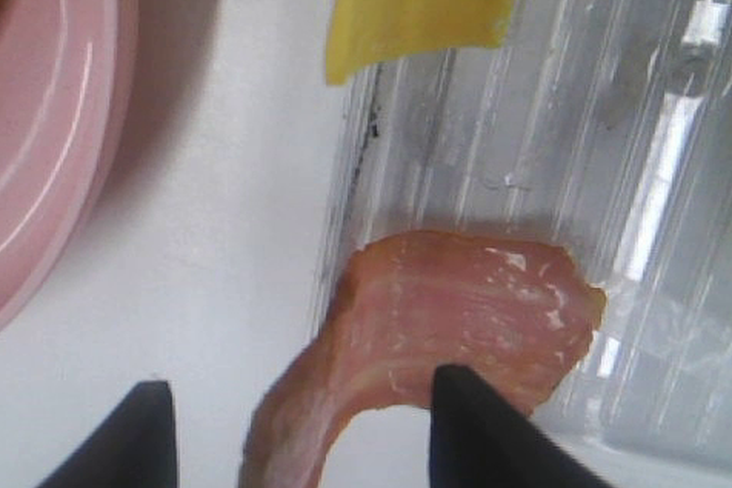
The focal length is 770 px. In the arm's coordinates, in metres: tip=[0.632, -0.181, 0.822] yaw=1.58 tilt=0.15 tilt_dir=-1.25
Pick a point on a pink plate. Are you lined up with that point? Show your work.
Pink plate: at (29, 196)
Where the gripper would land: (289, 428)
Offset right in the image ≈ -0.074 m
Offset up in the image ≈ 0.007 m
Image right, in the arm's axes = (cos(yaw), sin(yaw)) = (cos(1.58), sin(1.58)) = (-0.009, 1.000)
Image up, in the arm's axes = (-sin(yaw), cos(yaw)) = (-1.000, -0.009)
Move = offset right × image right + offset up × image up = -0.074 × (-0.009, 1.000) + 0.007 × (-1.000, -0.009) = (-0.006, -0.074) m
Target = tip + move = (0.632, -0.181) + (-0.006, -0.074) = (0.626, -0.255) m
Length of the move = √((-0.006)² + (-0.074)²) = 0.074 m
Lined up (within 0.02 m)? 0.074 ≥ 0.02, so no
